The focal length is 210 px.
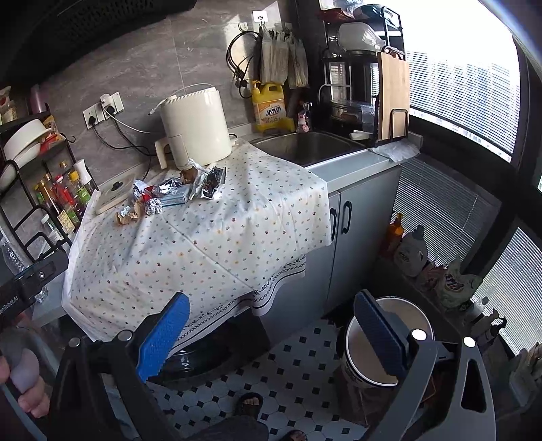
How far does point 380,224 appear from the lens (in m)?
0.779

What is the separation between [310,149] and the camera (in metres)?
0.831

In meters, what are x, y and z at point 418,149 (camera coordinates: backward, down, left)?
(-0.603, -0.318, -0.564)

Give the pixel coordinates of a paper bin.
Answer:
(365, 351)

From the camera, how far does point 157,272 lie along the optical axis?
0.375 m

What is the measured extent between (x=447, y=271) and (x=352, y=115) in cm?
74.5

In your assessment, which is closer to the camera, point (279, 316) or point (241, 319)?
point (241, 319)

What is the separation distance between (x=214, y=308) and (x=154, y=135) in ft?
2.357

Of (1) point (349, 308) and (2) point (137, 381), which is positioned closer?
(2) point (137, 381)

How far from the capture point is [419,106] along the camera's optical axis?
21.88 inches

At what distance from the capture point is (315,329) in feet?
3.619

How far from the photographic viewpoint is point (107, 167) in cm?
65.6

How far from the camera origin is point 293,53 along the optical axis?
66.0cm

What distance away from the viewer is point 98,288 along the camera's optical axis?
324 mm

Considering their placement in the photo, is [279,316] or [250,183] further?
[279,316]

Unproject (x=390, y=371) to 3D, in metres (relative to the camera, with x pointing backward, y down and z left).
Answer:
(-0.063, 0.059, -0.051)

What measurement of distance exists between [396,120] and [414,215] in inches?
18.21

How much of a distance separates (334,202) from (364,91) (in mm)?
675
